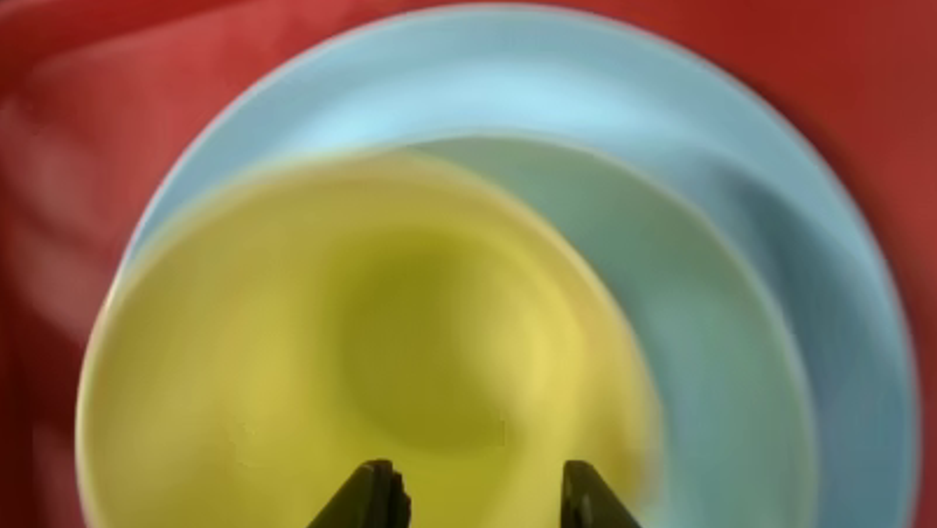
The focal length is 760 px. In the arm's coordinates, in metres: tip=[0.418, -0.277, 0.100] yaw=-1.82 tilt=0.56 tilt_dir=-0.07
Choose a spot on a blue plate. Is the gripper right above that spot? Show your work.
Blue plate: at (856, 360)
Where the gripper would land: (514, 416)
Gap right in the image ≈ 0.075 m
Gap up in the image ≈ 0.014 m
Image right, in the arm's axes = (cos(yaw), sin(yaw)) = (cos(-1.82), sin(-1.82)) = (-0.247, -0.969)
Image up, in the arm's axes = (-sin(yaw), cos(yaw)) = (0.969, -0.247)
Move = gap right × image right + gap up × image up = 0.075 × (-0.247, -0.969) + 0.014 × (0.969, -0.247) = (-0.005, -0.076) m
Goal = tip + move = (0.418, -0.277) + (-0.005, -0.076) = (0.413, -0.353) m
Distance to move = √((-0.005)² + (-0.076)²) = 0.076 m
Lined up (within 0.02 m)? 0.076 ≥ 0.02, so no
